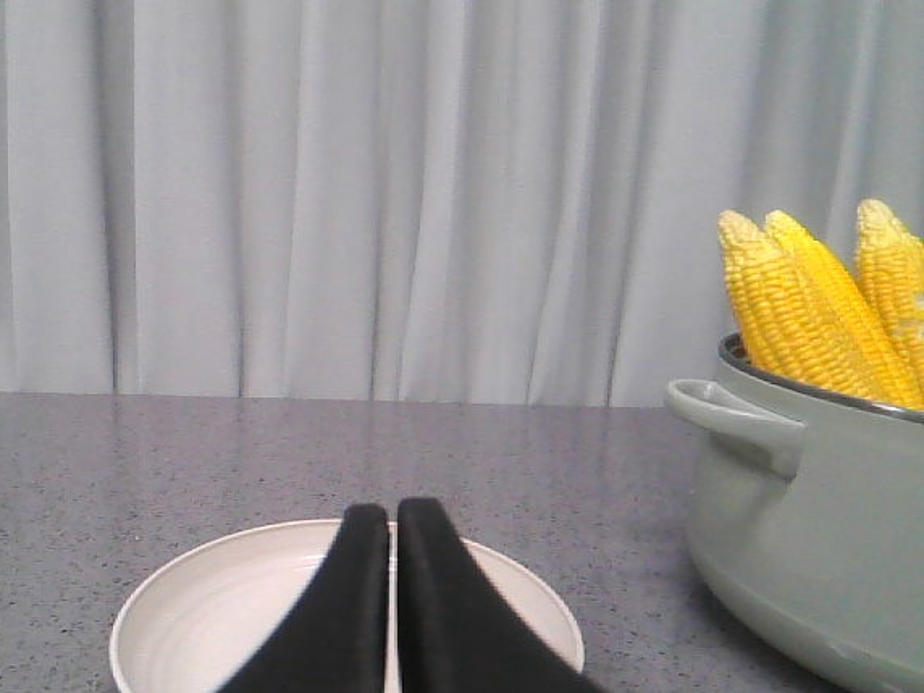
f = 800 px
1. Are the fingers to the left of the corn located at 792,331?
Yes
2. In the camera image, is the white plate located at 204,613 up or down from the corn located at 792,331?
Down
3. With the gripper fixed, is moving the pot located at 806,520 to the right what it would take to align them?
No
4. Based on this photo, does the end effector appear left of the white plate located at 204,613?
No
